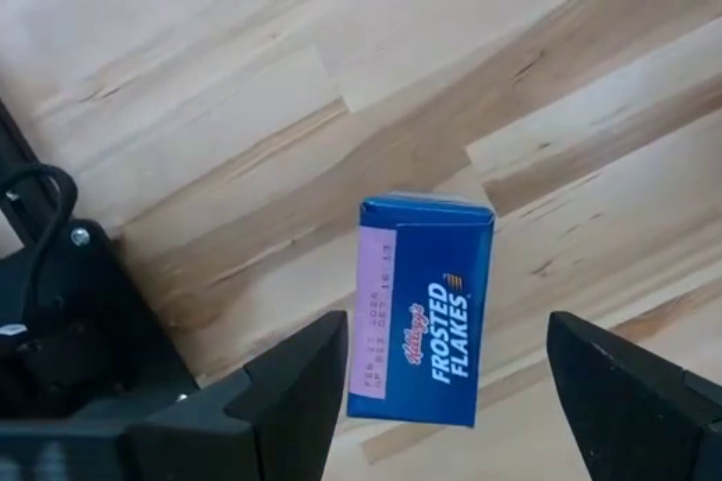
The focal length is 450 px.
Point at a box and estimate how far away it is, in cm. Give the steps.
Location: (427, 234)
Endpoints: (356, 303), (483, 314)
Size in the image = sqrt((483 - 356)**2 + (314 - 303)**2) = 127 px
Physical size ~ 4.1 cm
Depth = focal length * physical size / size in the image = 450 * 4.1 / 127 = 14.5 cm
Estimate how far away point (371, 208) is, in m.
0.14
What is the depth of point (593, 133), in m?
0.25
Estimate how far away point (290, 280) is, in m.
0.27
